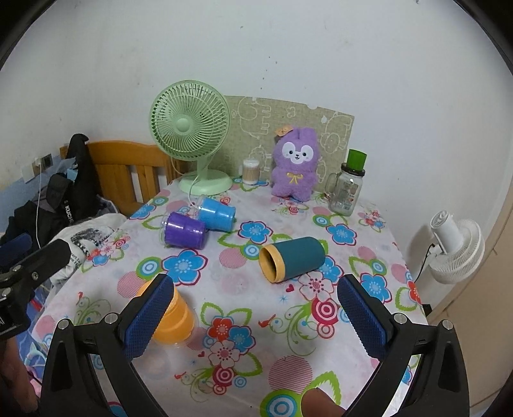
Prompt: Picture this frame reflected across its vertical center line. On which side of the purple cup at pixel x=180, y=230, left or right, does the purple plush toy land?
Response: left

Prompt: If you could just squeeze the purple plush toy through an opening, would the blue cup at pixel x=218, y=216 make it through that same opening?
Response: yes

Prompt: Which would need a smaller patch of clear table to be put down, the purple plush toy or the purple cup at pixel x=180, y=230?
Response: the purple cup

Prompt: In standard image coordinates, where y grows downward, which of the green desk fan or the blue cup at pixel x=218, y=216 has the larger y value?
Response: the blue cup

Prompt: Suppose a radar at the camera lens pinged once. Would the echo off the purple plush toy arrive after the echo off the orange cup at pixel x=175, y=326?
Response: yes

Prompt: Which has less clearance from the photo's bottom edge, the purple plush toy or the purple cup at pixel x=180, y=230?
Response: the purple cup

